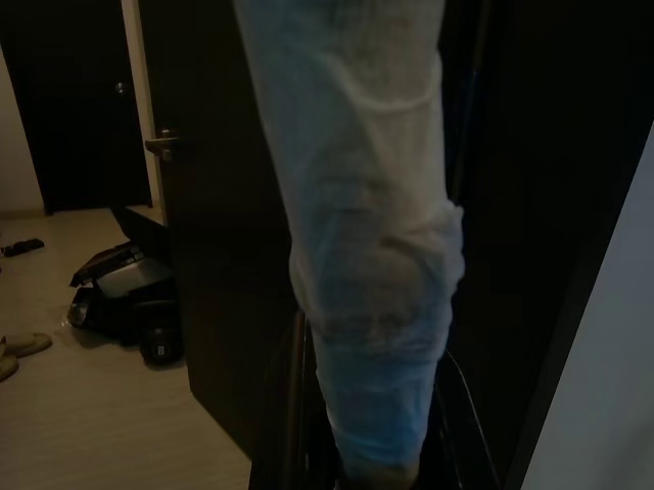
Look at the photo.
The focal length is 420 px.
please estimate depth for the point at (556,289)
Round it. Say it as you would aloud.
Thirty-seven centimetres.
What's the distance from my viewpoint to the point at (324,110)? Round it. Say it as you would aloud.
Five centimetres.
What's the camera-distance offset of the point at (547,275) beyond the point at (402,457)? Round it. Say it as you would aloud.
Thirty-two centimetres.
Estimate depth: the point at (448,445). Round it. Say it as you would aloud.
Seven centimetres.
